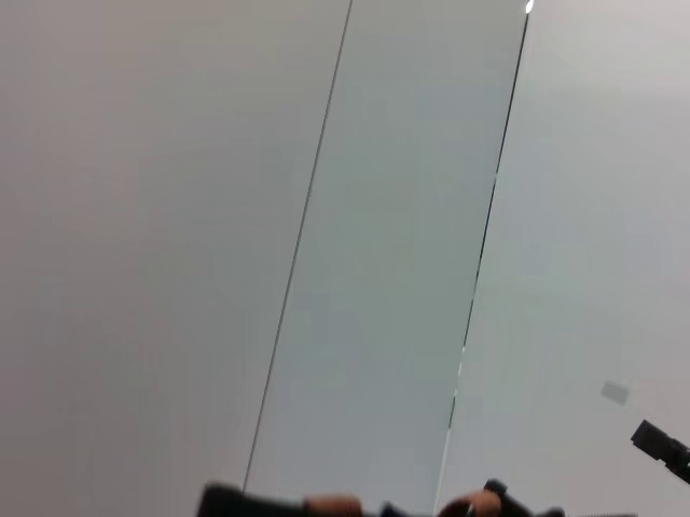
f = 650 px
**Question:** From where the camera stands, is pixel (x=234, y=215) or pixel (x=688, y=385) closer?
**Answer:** Pixel (x=234, y=215)

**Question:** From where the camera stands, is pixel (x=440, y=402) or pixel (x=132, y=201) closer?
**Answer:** Pixel (x=132, y=201)

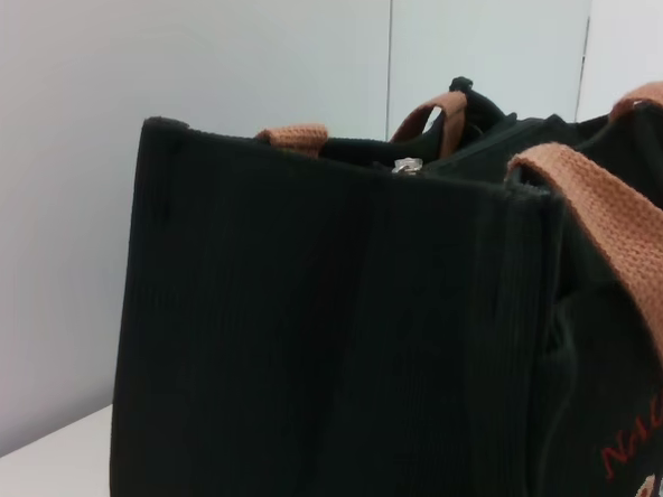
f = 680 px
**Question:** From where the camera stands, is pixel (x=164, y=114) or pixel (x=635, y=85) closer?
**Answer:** Pixel (x=164, y=114)

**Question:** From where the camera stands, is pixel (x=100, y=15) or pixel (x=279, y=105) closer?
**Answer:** Pixel (x=100, y=15)

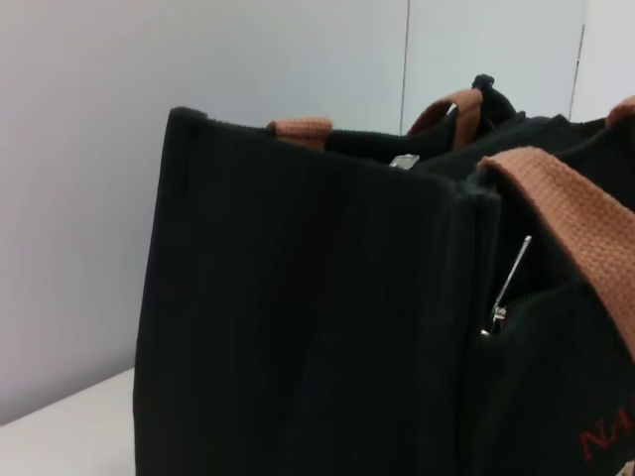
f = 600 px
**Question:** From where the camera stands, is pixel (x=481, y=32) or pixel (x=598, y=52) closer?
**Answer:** Pixel (x=481, y=32)

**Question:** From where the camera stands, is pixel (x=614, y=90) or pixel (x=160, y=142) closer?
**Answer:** Pixel (x=160, y=142)

